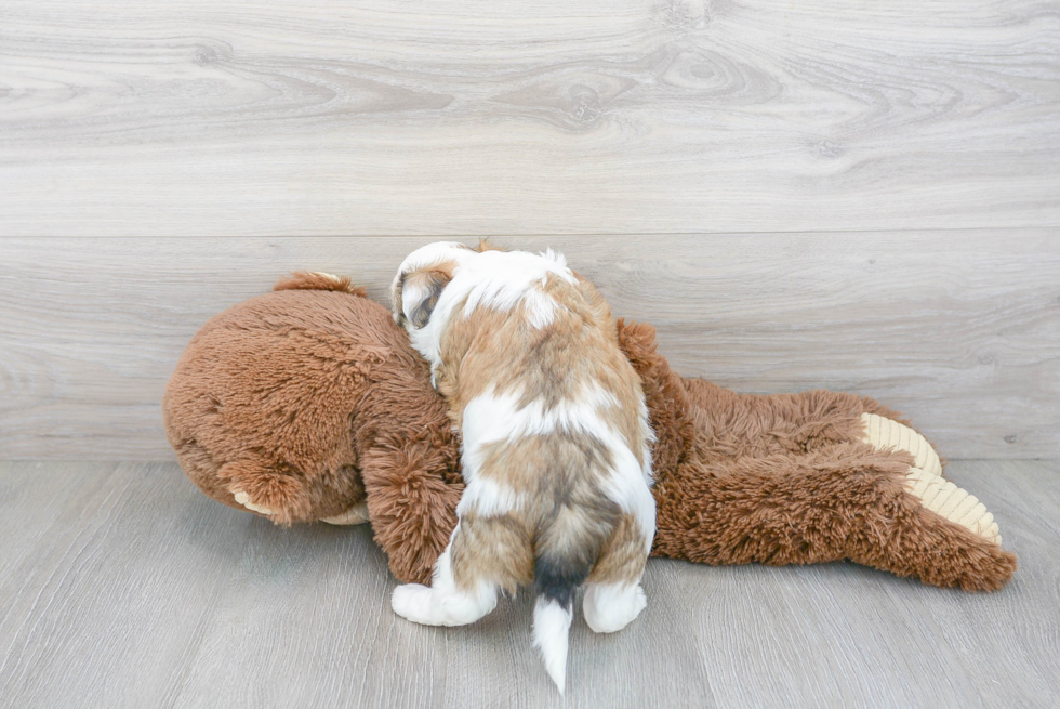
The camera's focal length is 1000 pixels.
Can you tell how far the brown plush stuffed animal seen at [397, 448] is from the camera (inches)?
32

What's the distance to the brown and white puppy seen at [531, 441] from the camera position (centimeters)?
70

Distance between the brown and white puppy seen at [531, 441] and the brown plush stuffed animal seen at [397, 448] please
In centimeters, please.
15

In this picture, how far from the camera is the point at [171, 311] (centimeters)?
93

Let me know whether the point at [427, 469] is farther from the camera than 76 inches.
No

